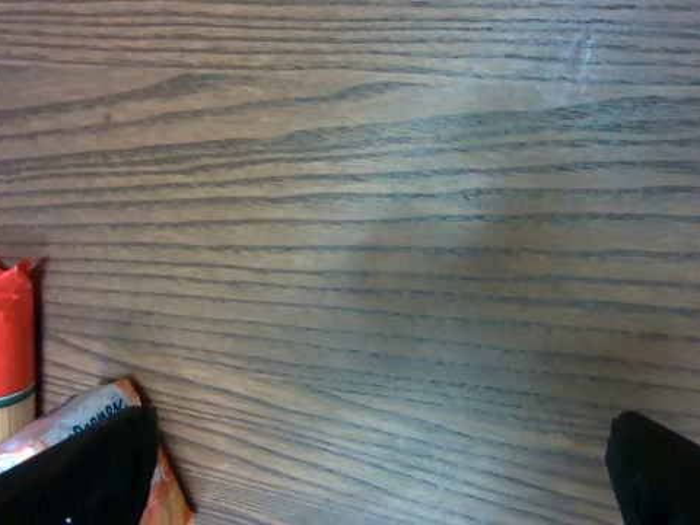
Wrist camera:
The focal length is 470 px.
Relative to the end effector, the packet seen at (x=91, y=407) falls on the left.
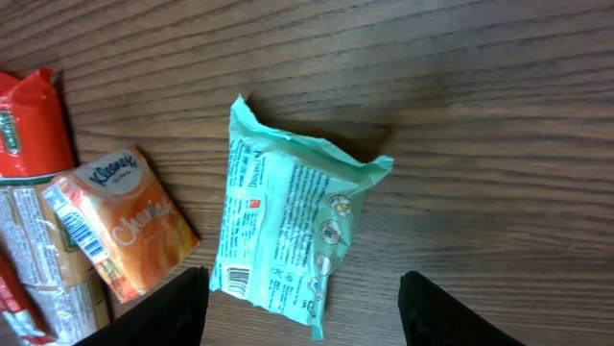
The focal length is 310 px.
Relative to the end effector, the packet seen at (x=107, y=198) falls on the left.
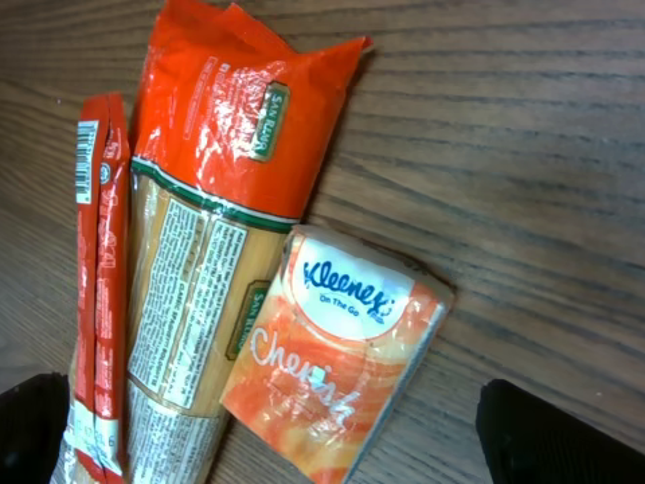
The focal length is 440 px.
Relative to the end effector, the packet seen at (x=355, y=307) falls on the right.
